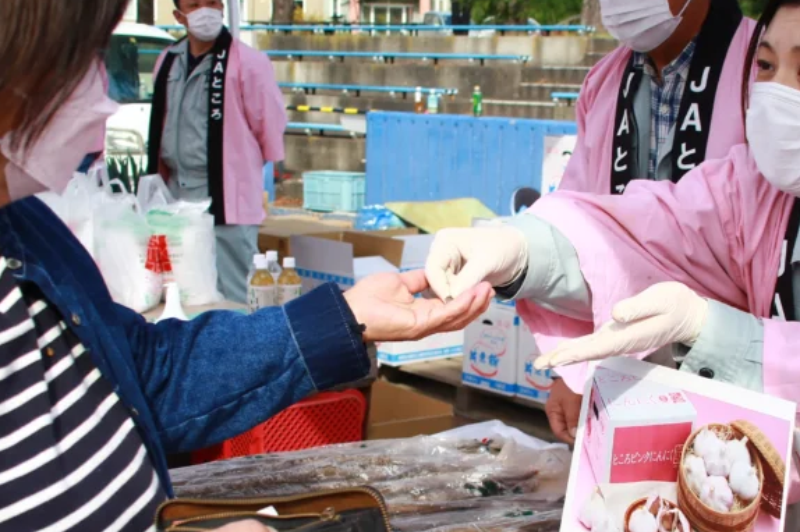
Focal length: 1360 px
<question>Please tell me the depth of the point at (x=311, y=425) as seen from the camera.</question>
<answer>Seen from the camera, the point at (x=311, y=425) lies at a depth of 96.2 in.</answer>
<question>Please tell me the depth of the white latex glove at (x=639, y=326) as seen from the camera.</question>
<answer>Seen from the camera, the white latex glove at (x=639, y=326) lies at a depth of 52.2 in.</answer>
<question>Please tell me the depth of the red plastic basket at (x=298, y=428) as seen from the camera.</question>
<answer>Seen from the camera, the red plastic basket at (x=298, y=428) lies at a depth of 95.6 in.</answer>
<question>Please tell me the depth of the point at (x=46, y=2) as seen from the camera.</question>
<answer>Seen from the camera, the point at (x=46, y=2) lies at a depth of 39.7 in.</answer>
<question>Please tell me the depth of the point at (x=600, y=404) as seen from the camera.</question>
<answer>Seen from the camera, the point at (x=600, y=404) lies at a depth of 51.1 in.</answer>
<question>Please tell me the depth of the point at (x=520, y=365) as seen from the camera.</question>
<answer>Seen from the camera, the point at (x=520, y=365) lies at a depth of 121.9 in.</answer>
